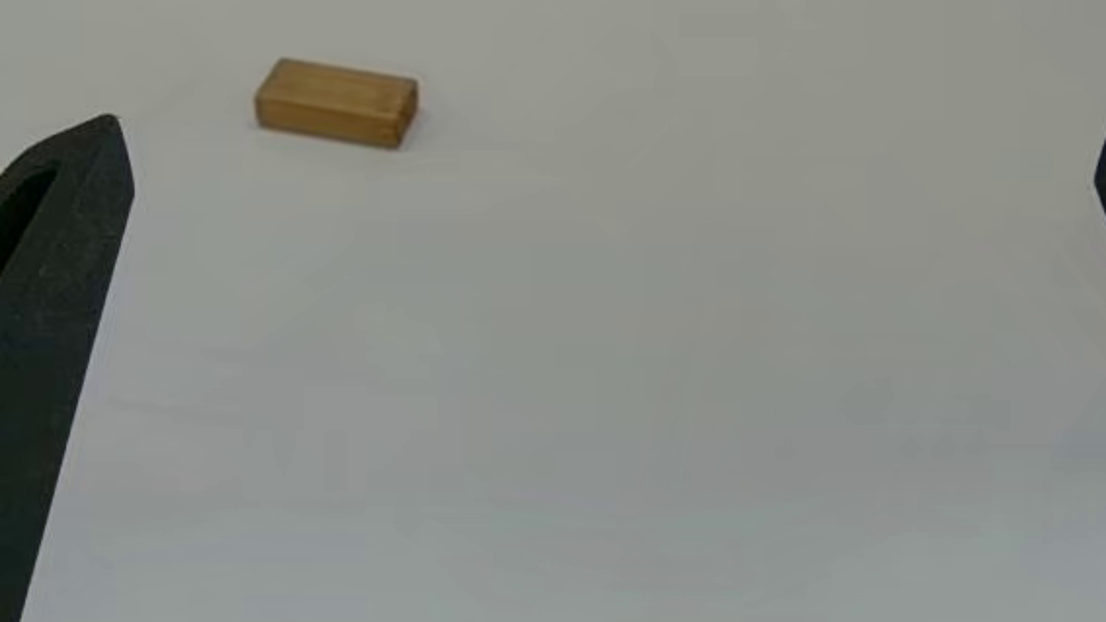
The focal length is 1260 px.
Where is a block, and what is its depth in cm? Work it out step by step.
Pixel: (330, 102)
Opposite edges: (259, 89), (415, 115)
Span in pixels = sqrt((415 - 259)**2 + (115 - 89)**2) = 158 px
Actual span ~ 6.2 cm
Depth = focal length * actual span / span in pixels = 1260 * 6.2 / 158 = 49.4 cm
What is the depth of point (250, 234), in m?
0.44
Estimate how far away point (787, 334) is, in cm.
41.2
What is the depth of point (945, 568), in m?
0.34
